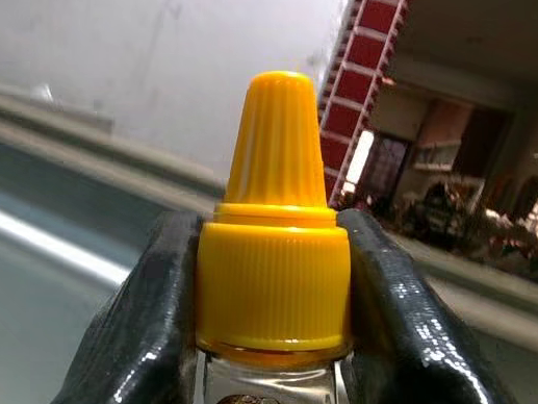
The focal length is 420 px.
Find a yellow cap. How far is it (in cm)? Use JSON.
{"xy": [273, 279], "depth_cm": 6.9}
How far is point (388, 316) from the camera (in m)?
0.065
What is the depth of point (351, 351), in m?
0.078
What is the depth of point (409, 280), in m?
0.070
